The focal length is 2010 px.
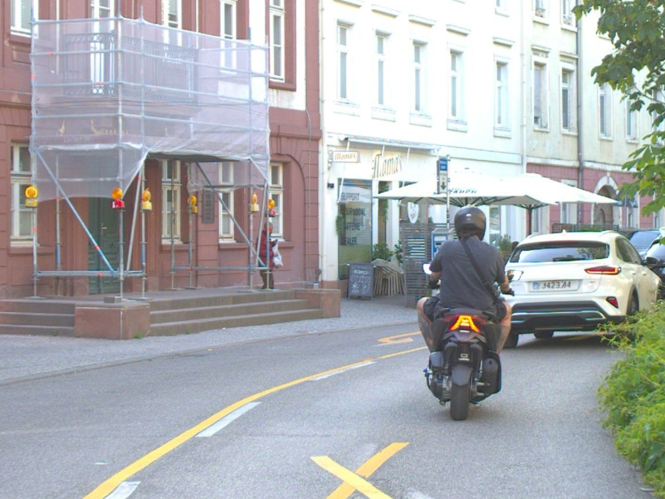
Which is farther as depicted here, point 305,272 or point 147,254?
point 305,272

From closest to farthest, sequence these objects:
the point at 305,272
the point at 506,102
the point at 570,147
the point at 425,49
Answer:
the point at 305,272 → the point at 425,49 → the point at 506,102 → the point at 570,147

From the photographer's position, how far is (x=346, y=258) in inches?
1764

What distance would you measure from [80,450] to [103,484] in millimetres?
2152

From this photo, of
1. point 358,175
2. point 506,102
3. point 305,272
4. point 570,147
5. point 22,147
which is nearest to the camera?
point 22,147

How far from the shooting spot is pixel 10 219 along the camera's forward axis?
3158 cm

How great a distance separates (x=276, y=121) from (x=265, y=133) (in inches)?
24.2

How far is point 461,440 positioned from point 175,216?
22.5 m

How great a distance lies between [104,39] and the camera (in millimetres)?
31898

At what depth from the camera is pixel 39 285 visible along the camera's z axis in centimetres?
3240

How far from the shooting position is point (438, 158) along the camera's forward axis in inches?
1984

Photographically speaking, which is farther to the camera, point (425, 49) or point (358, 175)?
point (425, 49)

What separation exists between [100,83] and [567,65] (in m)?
28.7

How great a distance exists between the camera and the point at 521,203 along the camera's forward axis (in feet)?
153

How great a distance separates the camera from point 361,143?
149ft

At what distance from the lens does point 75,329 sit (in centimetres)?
3061

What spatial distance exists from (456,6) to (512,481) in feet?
132

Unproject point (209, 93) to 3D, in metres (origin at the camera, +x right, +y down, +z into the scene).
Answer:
(-2.07, -2.61, 33.91)

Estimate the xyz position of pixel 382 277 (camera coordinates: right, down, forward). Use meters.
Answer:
(1.14, 0.63, 45.20)

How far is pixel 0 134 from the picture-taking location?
102ft

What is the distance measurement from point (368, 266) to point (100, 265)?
42.3ft

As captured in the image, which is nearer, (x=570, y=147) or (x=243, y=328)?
(x=243, y=328)

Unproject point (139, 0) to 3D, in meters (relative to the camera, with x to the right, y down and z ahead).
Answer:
(-3.41, -4.39, 35.62)
